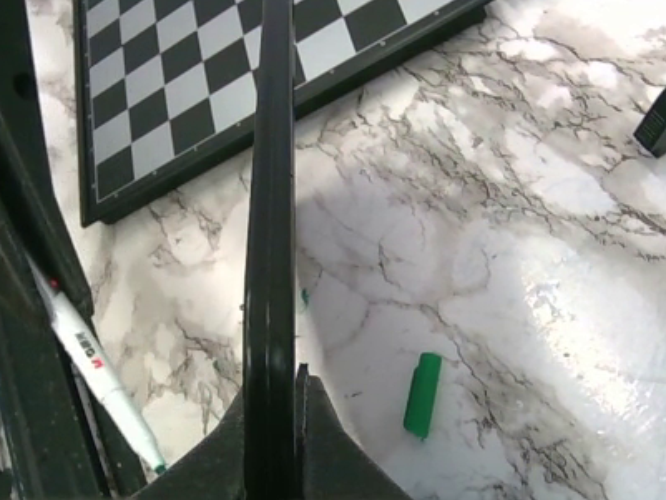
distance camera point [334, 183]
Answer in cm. 40.9cm
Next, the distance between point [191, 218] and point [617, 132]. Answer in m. 0.270m
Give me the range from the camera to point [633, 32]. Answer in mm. 361mm
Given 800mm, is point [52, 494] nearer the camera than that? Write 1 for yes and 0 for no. 1
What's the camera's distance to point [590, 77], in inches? 14.2in
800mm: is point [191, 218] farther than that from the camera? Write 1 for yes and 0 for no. 0
